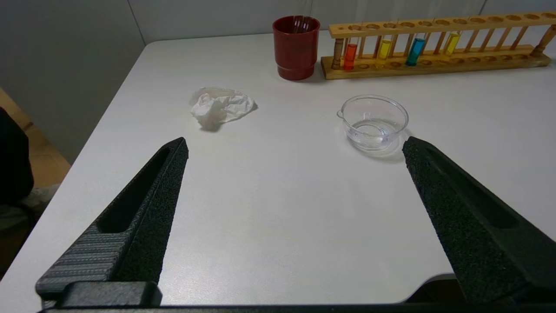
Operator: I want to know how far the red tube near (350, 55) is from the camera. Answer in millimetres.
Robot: 491
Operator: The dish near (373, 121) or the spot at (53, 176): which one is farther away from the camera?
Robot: spot at (53, 176)
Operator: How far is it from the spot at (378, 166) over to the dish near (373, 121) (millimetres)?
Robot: 84
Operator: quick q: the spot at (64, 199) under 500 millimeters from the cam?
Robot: yes
